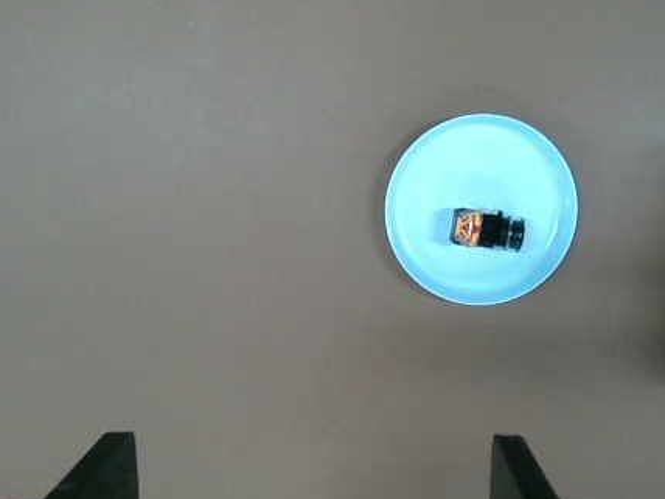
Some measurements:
- Find the switch. Give the pixel, then the depth in cm.
- <483, 227>, 56.4cm
- Depth to point <191, 230>, please. Use cm. Reply in plain English.
- About 61.5cm.
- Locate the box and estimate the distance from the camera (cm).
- No box in view, so I can't say.
